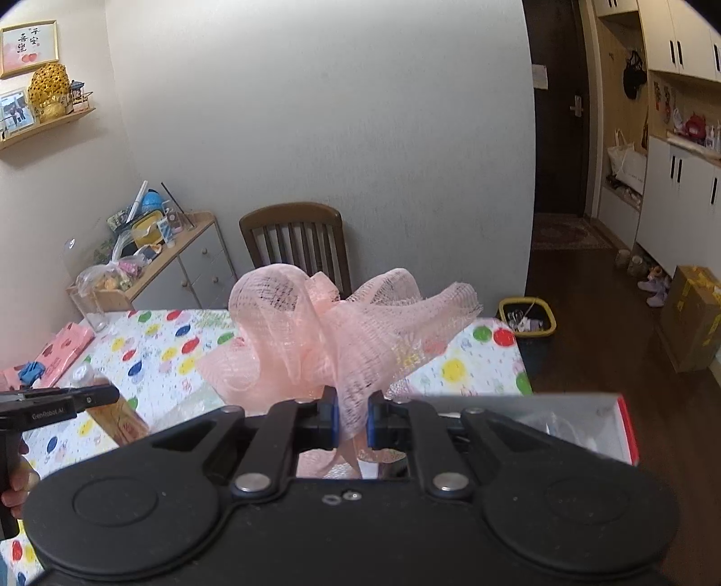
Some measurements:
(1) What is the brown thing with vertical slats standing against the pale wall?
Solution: It is a chair with a slatted back.
(2) Tell me how far into the scene point (461, 347) sits, measured from the camera. A rough figure will do.
Solution: About 54 cm from the camera.
(3) Quick one: point (548, 249) nearer the lens than point (394, 122)? Return a boolean.
Solution: false
(4) Seen from the camera, which is farther off, the red-edged box at (623, 428) or point (457, 216)?
Solution: It would be point (457, 216).
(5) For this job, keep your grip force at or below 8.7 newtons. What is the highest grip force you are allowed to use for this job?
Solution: The highest grip force I may use is 8.7 newtons.
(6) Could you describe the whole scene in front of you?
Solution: I see an indoor room with a table under a colorful spotted cover, and a sheer pink cloth is bunched up near my gripper. Behind the table are a chair, a plain pale wall and a small cabinet with items piled on top. To the right, a dark floor leads past white cupboards to a dark door.
(7) I'm trying to tell which is farther from the camera, point (396, 435) or point (384, 213).
Solution: Point (384, 213) lies farther out.
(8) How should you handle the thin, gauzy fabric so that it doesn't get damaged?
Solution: Grip gently, avoid snagging or pulling
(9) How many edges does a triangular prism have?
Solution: Nine edges
